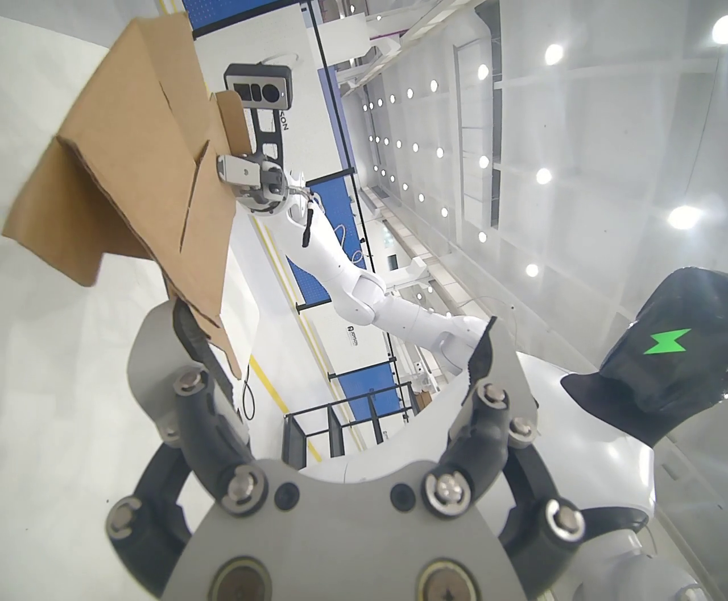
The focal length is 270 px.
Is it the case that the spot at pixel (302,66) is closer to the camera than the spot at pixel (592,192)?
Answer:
Yes.
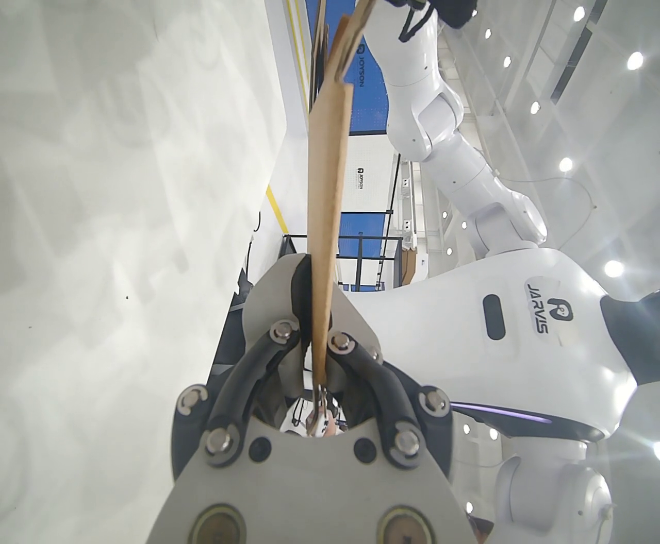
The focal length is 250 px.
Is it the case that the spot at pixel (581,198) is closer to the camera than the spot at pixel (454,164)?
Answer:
No.
